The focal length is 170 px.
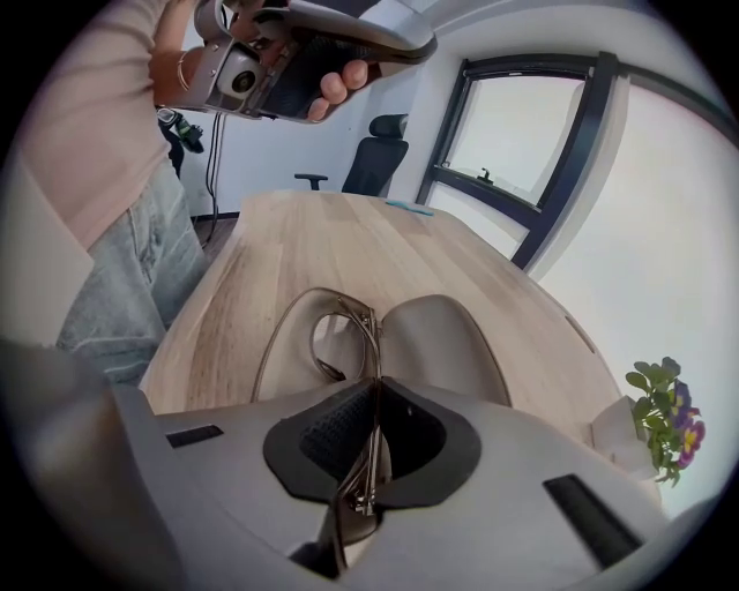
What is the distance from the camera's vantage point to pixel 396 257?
0.947 feet

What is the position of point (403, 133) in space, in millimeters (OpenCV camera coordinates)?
(152, -946, 800)

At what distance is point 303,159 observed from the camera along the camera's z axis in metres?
1.304

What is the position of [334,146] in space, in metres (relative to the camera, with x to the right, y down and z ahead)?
(-0.396, -1.358, 1.284)

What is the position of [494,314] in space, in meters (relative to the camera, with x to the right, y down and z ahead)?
(0.182, 0.032, 0.241)

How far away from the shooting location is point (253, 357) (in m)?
0.122

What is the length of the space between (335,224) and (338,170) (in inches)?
61.10

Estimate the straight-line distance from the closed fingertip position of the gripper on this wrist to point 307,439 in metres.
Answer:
0.056

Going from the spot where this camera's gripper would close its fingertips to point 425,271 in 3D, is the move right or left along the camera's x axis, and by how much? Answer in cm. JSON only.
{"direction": "right", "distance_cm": 8.6}

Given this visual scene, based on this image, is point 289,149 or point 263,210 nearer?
point 263,210

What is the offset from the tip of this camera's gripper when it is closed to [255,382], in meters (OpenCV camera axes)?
(-0.086, 0.014, 0.002)

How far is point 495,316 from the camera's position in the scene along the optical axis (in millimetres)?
236

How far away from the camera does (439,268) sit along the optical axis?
11.78 inches

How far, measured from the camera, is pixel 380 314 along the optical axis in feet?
0.624

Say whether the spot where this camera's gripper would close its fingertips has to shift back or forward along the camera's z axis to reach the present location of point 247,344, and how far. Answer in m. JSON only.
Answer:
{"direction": "forward", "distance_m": 0.021}

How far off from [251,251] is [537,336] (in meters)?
0.473

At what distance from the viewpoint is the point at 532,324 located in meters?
0.246

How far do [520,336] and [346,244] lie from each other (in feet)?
1.031

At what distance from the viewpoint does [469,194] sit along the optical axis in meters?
0.876

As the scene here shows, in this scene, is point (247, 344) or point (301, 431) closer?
point (301, 431)

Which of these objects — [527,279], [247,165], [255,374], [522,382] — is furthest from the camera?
[247,165]

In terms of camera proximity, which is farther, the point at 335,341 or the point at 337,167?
the point at 337,167

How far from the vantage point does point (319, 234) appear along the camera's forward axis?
0.958ft

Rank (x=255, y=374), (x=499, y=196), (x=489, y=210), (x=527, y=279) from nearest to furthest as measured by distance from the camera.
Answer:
(x=255, y=374) → (x=527, y=279) → (x=499, y=196) → (x=489, y=210)

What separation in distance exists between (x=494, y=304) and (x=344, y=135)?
1824 millimetres

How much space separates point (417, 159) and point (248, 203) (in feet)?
3.789

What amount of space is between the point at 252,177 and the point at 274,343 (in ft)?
6.478
